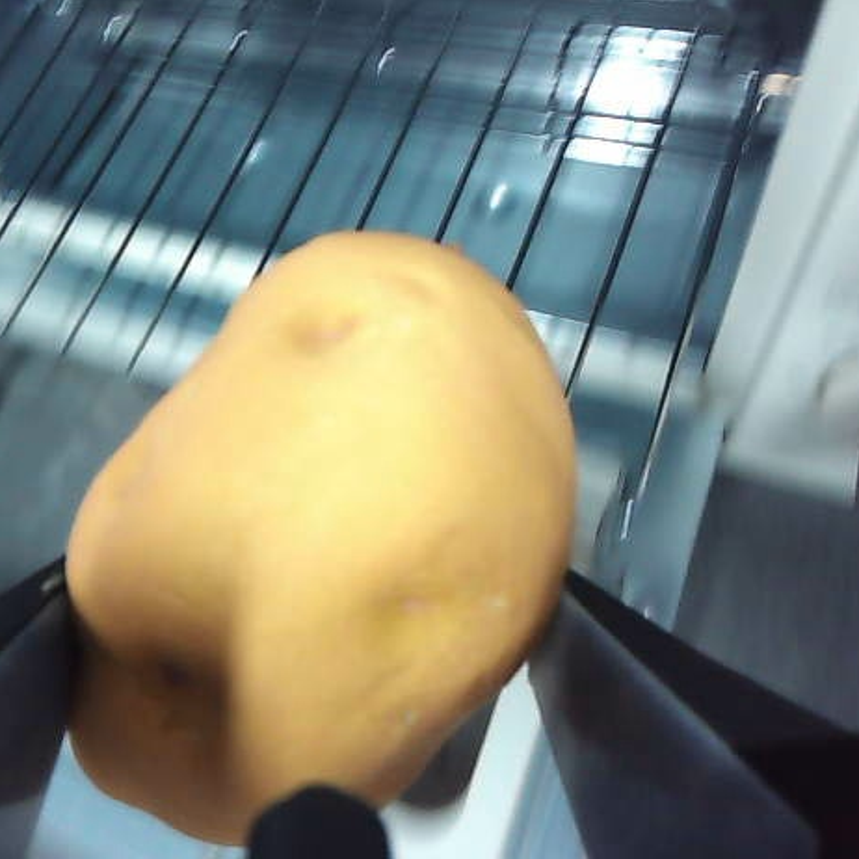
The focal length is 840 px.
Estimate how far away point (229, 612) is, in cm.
8.9
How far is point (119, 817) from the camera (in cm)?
25.2
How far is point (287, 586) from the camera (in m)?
0.087
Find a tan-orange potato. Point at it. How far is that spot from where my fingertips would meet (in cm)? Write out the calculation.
Where the fingertips would meet: pixel (306, 571), depth ≈ 13.4 cm
Tan-orange potato: pixel (330, 527), depth ≈ 8.8 cm
Forward = object depth − fingertip depth = 8.8 − 13.4 = -4.6 cm
Right of the fingertips ≈ 0.3 cm
Down from the fingertips ≈ -1.4 cm
Distance = √(forward² + right² + down²) = √((-4.6)² + 0.3² + (-1.4)²) = 4.8 cm
